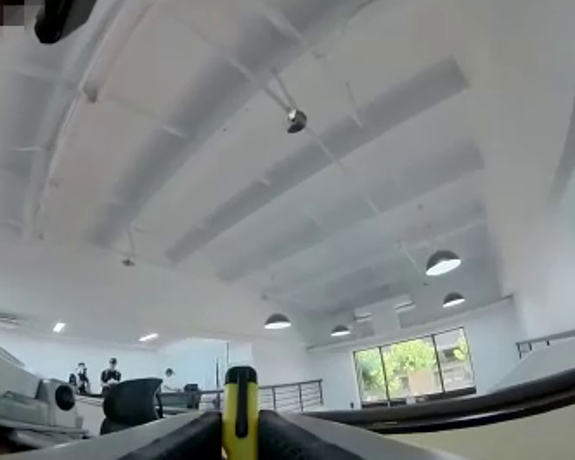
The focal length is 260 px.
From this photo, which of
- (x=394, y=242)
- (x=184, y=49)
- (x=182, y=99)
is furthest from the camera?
(x=394, y=242)

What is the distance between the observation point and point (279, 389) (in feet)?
16.964

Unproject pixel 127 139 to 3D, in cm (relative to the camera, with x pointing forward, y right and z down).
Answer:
(252.4, -169.2, -106.2)

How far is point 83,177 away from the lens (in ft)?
8.702

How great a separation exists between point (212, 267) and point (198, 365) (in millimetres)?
2189

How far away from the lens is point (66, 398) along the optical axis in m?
0.109

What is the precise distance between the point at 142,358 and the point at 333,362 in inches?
173.69

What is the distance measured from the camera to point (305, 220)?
4420 mm

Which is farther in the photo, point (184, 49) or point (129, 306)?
point (129, 306)

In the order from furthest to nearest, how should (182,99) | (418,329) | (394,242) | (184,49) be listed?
(418,329), (394,242), (182,99), (184,49)

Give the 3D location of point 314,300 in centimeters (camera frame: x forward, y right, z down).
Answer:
(615.0, 67.1, 166.3)

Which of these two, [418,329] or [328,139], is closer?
[328,139]

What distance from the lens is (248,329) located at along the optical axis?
5.381m

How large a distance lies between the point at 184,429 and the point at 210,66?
8.993 feet

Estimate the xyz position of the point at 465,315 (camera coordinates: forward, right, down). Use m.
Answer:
(5.689, 4.398, 1.888)

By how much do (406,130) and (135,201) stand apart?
372.7 centimetres

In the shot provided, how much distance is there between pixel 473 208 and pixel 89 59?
570.1 centimetres

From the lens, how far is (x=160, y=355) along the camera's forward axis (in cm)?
449.1

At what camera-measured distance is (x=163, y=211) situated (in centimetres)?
368.8

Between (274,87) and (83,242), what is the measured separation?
3858 millimetres

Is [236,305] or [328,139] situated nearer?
[328,139]

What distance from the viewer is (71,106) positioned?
1.785 metres

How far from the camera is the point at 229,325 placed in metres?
5.158
